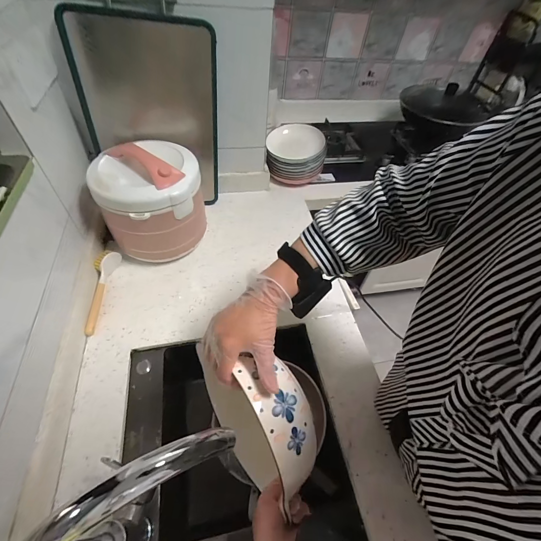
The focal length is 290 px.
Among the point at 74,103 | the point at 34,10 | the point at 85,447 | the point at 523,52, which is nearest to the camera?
the point at 85,447

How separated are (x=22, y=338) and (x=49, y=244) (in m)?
0.180

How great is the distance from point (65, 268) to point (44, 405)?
0.814ft

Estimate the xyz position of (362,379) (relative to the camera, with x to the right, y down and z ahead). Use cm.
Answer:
(18.6, 22.1, 59.3)

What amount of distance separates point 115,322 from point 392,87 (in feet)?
4.616

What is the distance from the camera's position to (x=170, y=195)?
0.580 meters

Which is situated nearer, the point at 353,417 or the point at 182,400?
the point at 353,417

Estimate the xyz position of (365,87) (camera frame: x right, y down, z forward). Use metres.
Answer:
(0.413, -0.796, 1.272)

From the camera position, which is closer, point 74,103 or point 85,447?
point 85,447

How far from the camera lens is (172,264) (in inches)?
28.88

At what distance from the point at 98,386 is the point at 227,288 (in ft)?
1.054

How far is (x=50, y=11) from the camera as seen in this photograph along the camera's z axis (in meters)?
0.557

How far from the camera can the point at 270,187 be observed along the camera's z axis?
3.173ft

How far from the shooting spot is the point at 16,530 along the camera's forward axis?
0.387 meters

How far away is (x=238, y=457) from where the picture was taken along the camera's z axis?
491 millimetres

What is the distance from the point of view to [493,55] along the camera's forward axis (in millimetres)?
1146

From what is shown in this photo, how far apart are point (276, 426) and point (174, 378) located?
18.89 inches

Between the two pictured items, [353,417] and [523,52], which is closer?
[353,417]

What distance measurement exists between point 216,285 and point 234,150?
40.9cm

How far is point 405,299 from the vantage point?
61.34 inches

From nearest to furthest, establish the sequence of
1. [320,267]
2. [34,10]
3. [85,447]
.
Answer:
[320,267], [85,447], [34,10]

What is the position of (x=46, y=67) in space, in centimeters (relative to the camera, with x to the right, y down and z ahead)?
(-44.1, -40.0, 57.5)

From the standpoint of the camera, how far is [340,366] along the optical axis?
599mm
